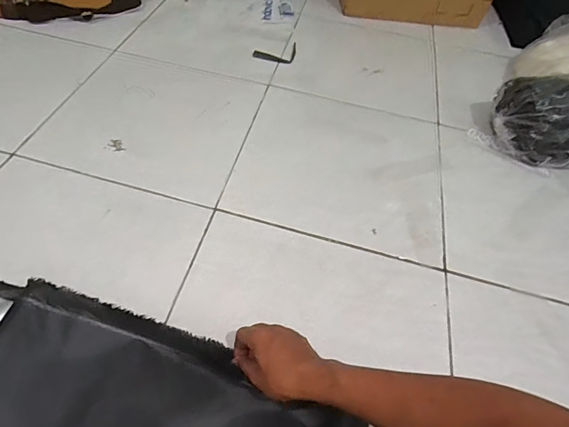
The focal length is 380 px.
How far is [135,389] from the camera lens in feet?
1.499

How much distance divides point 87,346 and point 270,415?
24.7 cm

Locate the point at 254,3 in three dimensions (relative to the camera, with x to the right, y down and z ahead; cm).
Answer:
(-9.2, -62.9, 114.6)

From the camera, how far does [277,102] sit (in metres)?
0.862

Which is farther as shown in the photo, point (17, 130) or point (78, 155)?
point (17, 130)

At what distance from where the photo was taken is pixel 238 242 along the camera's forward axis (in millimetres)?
630

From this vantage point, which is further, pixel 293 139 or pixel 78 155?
pixel 293 139

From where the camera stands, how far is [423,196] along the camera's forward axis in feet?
2.500

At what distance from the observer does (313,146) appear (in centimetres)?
80.7

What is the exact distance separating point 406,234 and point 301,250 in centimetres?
20.2

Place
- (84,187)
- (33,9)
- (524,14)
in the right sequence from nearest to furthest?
(84,187) → (33,9) → (524,14)

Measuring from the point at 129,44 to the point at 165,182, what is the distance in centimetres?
48.6

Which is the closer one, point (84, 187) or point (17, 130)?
point (84, 187)

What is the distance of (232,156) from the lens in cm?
75.3

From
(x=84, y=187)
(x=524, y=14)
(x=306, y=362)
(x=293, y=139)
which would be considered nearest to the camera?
(x=306, y=362)

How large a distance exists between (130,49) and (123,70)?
0.113 metres

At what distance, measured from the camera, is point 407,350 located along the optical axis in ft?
1.885

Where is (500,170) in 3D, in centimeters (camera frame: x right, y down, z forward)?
(43.9, -8.9, 83.2)

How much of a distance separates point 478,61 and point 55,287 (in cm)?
117.8

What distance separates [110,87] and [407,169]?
65.6cm

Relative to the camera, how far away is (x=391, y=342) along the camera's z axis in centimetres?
57.6

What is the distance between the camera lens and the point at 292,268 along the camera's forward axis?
608mm

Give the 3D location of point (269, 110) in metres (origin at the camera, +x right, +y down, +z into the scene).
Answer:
(-0.035, -0.224, 0.841)
